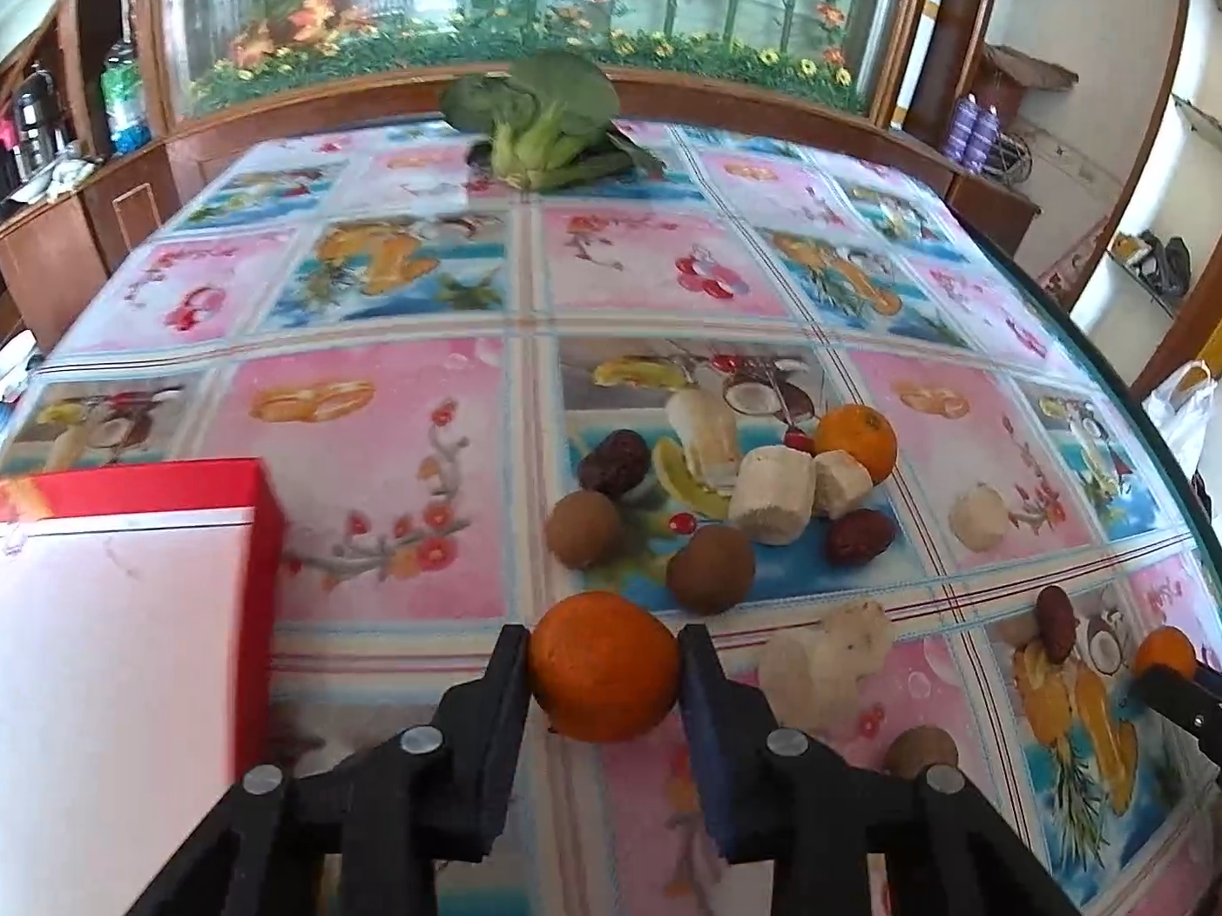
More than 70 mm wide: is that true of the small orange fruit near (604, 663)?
Nope.
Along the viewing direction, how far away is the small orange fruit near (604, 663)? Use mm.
99 mm.
